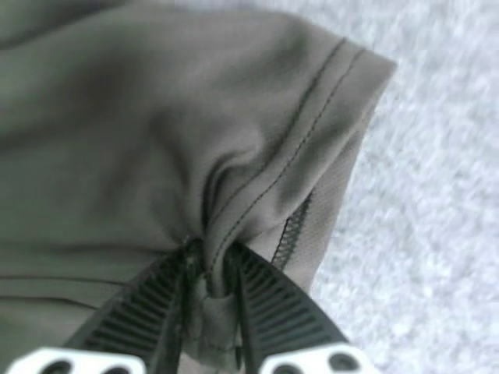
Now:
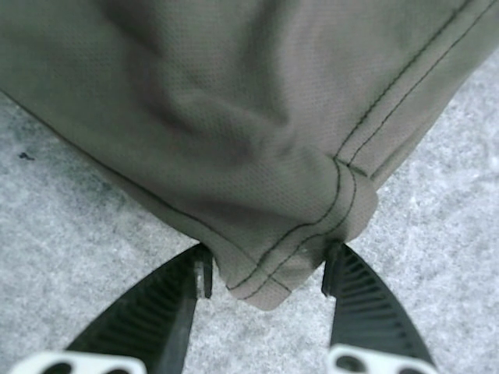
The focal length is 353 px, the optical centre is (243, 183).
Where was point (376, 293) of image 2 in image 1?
on the gripper
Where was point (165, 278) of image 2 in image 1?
on the gripper
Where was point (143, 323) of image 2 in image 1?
on the gripper
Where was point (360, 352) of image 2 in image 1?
on the gripper
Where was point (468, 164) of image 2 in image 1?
[377, 337]
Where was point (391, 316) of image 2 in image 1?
on the gripper
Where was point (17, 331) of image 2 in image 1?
out of view
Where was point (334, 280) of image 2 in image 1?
on the gripper
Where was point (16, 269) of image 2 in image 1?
out of view
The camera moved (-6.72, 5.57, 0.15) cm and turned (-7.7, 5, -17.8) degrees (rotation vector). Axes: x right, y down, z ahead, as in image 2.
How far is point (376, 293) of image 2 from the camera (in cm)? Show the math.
In image 1: it moves with the camera, so can't triangulate
Depth: about 9.4 cm
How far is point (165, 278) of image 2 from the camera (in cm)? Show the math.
In image 1: it moves with the camera, so can't triangulate
Depth: about 10.2 cm
